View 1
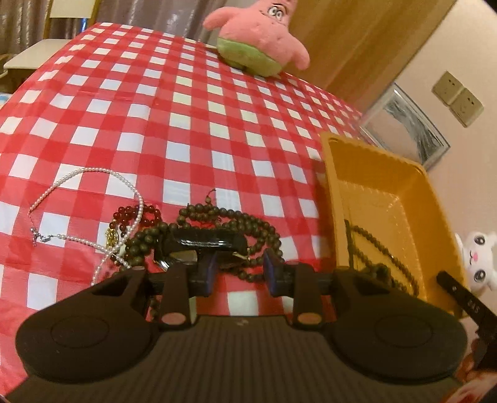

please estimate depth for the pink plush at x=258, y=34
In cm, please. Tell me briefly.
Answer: 36.1 cm, roughly.
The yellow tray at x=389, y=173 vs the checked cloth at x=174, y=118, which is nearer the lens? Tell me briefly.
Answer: the checked cloth
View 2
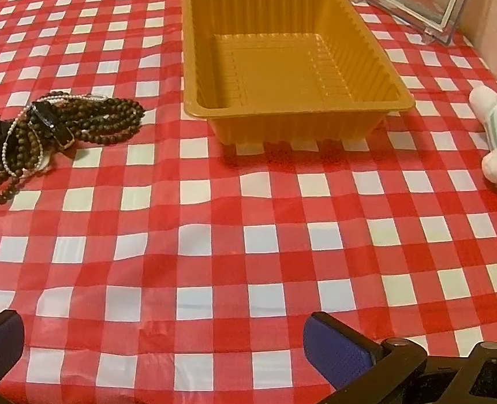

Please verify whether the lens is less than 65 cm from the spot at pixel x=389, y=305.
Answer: Yes
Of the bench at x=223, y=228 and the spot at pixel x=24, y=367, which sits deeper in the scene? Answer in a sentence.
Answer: The bench at x=223, y=228 is further away.
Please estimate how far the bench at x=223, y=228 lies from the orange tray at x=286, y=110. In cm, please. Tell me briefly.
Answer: ~11.5 cm
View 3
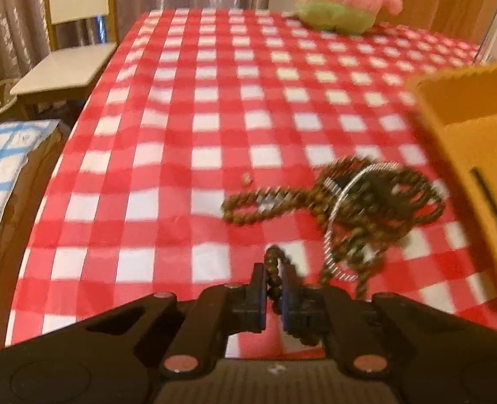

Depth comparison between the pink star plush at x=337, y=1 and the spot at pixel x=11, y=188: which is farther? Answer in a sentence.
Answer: That's the spot at pixel x=11, y=188.
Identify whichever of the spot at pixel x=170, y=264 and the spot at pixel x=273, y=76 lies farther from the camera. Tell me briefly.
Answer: Looks like the spot at pixel x=273, y=76.
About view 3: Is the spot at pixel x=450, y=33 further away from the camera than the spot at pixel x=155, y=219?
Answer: Yes
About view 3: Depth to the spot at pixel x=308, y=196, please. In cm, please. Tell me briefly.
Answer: 24.9 cm, roughly.
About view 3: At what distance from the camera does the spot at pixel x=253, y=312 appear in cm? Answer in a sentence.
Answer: That's 9.5 cm.
